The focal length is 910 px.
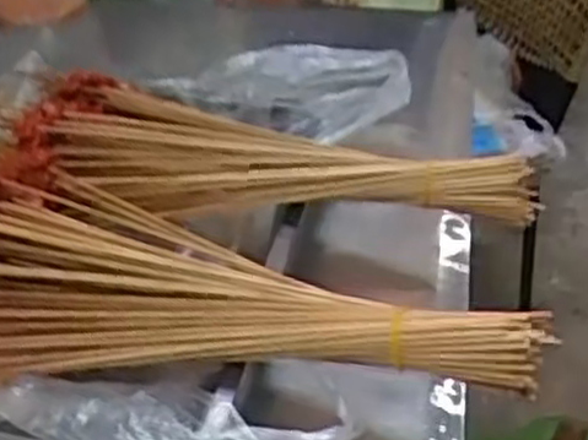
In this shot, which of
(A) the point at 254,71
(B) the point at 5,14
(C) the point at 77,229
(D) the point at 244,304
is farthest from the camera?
(B) the point at 5,14

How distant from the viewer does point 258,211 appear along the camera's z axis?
0.64 m

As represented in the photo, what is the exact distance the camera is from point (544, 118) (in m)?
1.72

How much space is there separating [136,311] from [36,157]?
0.577ft

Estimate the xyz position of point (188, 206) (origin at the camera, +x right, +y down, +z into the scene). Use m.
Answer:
(-0.074, -0.009, 0.631)

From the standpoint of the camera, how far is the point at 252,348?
479 mm

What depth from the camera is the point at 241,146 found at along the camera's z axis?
639 mm

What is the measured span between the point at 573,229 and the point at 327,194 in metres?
1.58

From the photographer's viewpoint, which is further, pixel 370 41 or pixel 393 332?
pixel 370 41

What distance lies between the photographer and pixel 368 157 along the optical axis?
0.60m

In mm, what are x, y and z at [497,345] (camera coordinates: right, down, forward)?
(99, 61, 449)

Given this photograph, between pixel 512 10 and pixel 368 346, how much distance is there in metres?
1.54

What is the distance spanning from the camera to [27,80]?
2.452 ft

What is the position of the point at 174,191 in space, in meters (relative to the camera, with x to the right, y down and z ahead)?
(-0.082, -0.020, 0.625)

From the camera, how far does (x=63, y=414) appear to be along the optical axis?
0.45 m

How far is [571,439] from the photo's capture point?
1.06m

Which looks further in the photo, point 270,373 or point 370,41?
point 370,41

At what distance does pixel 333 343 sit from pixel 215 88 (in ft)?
1.17

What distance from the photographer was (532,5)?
185.1 centimetres

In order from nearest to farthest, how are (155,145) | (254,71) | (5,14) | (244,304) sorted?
(244,304), (155,145), (254,71), (5,14)

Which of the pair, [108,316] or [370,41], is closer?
[108,316]

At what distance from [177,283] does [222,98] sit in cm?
30.8

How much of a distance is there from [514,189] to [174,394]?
0.26 metres
